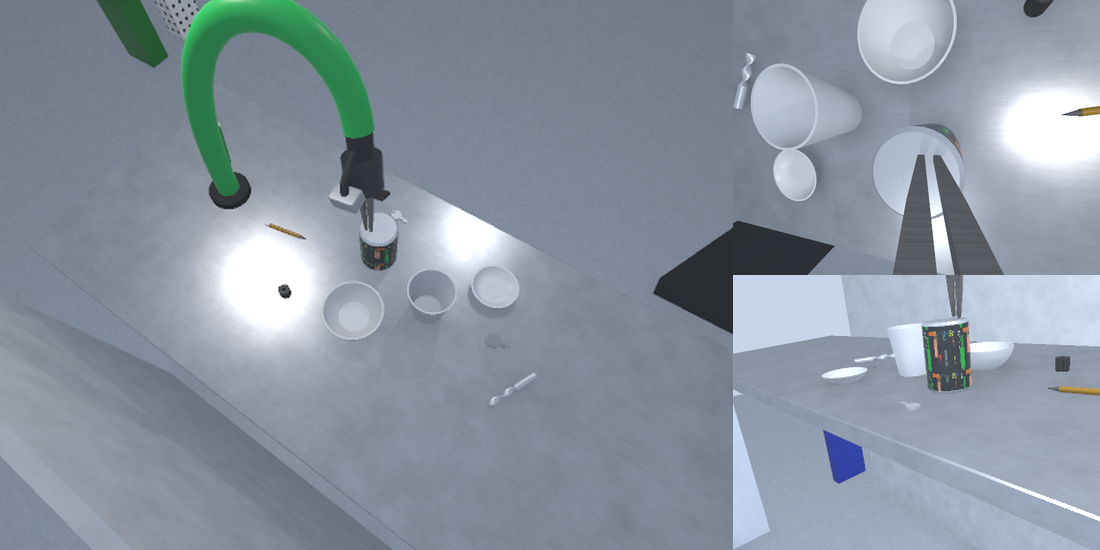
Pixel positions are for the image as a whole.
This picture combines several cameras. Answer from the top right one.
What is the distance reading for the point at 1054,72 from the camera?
0.179m

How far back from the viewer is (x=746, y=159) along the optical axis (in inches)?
12.25

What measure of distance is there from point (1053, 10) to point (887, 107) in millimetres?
226

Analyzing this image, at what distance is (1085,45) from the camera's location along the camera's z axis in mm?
170

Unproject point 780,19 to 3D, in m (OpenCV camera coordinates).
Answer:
(-0.225, -0.195, 0.257)

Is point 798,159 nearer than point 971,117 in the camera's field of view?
No

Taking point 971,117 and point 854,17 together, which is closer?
point 971,117

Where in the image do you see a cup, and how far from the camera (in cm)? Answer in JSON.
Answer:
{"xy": [795, 109], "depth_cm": 20.5}

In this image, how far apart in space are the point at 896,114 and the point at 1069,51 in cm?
21.7

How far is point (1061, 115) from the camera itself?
18.2cm

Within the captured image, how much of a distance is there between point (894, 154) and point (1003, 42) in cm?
19.0

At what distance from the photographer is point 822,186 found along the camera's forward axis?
0.899 ft

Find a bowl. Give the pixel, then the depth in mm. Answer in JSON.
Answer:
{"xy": [906, 37], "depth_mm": 209}

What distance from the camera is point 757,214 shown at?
32.1 centimetres

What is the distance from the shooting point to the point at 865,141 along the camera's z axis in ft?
0.803

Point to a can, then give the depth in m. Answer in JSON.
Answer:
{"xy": [902, 161], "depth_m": 0.116}

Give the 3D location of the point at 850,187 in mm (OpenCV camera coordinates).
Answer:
(-110, 83, 261)

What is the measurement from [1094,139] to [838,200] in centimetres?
36.5

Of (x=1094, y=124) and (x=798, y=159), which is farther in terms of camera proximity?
(x=798, y=159)

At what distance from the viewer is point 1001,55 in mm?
190
